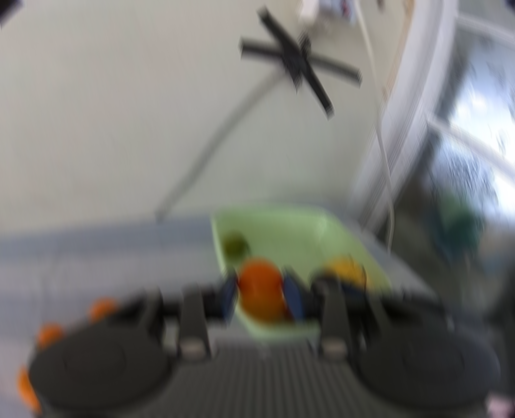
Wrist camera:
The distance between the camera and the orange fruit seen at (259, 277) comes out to 138 millimeters.
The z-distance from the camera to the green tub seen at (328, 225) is 320 millimeters.
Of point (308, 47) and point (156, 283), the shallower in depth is point (156, 283).
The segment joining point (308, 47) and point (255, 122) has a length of 141 millimeters.
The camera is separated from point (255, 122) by 322 millimeters.
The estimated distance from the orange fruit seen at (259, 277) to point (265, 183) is 278 millimeters.
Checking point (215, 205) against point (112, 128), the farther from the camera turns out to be point (215, 205).
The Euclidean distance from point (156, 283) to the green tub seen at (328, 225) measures 229 millimeters.
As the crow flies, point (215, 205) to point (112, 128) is 200 millimeters.
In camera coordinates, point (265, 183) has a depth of 399 millimeters.
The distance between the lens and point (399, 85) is 370 millimeters.
